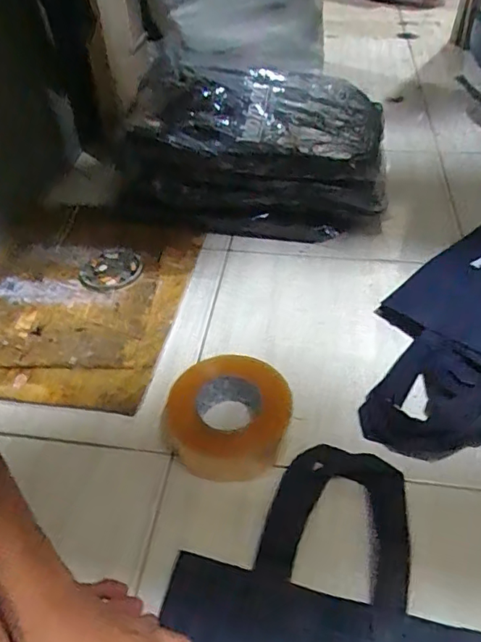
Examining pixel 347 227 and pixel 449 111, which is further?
pixel 449 111

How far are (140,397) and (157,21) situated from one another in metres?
0.84

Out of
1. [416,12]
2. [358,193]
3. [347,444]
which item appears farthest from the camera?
[416,12]

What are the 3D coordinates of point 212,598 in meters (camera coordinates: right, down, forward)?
(-0.026, 0.261, 0.479)

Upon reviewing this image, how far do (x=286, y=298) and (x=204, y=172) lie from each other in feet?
0.85

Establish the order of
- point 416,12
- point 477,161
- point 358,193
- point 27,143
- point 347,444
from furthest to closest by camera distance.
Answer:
1. point 416,12
2. point 477,161
3. point 27,143
4. point 358,193
5. point 347,444

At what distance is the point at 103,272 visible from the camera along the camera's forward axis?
833 millimetres

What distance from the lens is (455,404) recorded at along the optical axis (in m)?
0.59

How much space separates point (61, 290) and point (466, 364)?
608 mm

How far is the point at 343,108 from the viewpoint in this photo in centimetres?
94.0

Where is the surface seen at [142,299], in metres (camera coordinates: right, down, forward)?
(-0.151, -0.033, 0.783)

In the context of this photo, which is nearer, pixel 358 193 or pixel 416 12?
pixel 358 193

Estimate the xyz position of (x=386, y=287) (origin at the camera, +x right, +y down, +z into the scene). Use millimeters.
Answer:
(226, -52, 789)

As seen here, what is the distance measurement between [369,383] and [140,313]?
34.6 cm

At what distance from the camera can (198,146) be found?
835 mm

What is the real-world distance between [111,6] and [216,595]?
100.9 centimetres

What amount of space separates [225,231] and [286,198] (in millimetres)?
122

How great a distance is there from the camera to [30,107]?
0.95 m

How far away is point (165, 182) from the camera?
2.814 ft

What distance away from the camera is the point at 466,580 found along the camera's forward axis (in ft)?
1.61

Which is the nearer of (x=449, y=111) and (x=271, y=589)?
(x=271, y=589)

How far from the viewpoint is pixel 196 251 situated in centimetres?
89.2

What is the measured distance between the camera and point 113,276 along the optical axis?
82.2 centimetres
